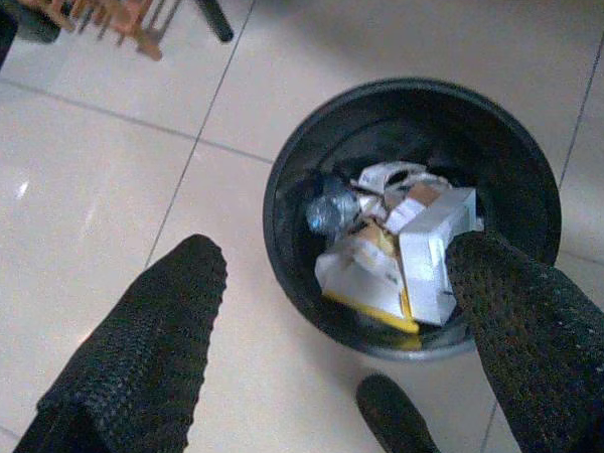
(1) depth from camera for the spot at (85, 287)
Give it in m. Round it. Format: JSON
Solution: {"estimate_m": 0.67}
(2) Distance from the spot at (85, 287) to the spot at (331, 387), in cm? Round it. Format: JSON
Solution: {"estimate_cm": 43}
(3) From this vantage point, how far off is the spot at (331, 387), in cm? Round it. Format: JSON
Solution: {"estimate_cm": 57}
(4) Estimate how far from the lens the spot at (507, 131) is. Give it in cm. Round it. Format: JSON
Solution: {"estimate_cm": 34}
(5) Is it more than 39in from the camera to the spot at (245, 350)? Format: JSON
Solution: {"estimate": false}
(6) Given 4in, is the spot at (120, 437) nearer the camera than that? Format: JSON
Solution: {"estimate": true}
